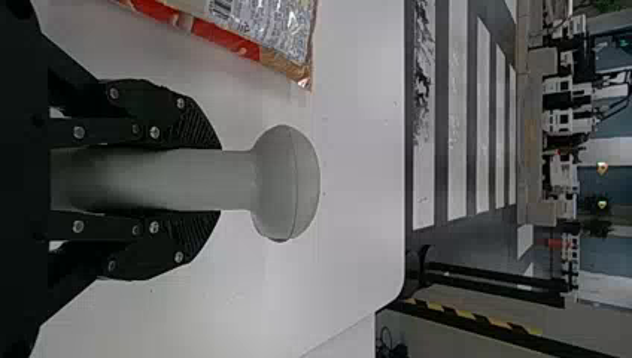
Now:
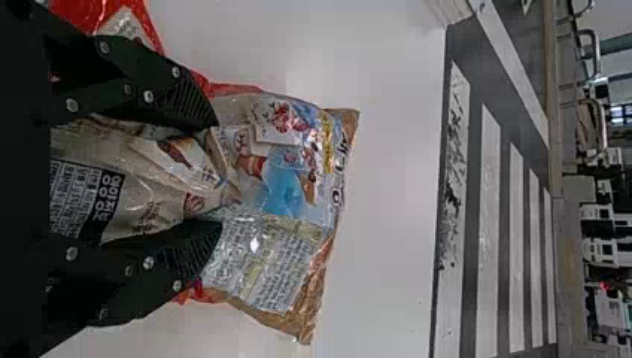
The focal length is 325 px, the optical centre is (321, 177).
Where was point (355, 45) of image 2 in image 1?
out of view
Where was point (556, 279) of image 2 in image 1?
[518, 150]
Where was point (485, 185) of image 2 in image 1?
[453, 64]
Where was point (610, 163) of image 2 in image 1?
[574, 32]
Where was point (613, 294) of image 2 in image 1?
[565, 158]
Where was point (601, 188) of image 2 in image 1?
[563, 60]
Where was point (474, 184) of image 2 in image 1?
[443, 63]
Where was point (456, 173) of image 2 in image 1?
[425, 53]
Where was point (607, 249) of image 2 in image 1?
[563, 119]
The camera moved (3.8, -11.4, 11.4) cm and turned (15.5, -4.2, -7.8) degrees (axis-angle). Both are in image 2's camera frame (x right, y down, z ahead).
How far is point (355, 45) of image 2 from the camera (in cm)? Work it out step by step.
Match in image 1: out of view, so can't triangulate
Depth ≈ 35.6 cm
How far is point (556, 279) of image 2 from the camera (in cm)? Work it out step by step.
Match in image 1: (518, 150)
Lens distortion: small
With the camera's turn undone = (518, 150) rotated by (-15.5, 4.2, 7.8) degrees = (554, 271)
Shift in y = 271 - 279 = -8 px, too small to triangulate
Depth ≈ 510.0 cm
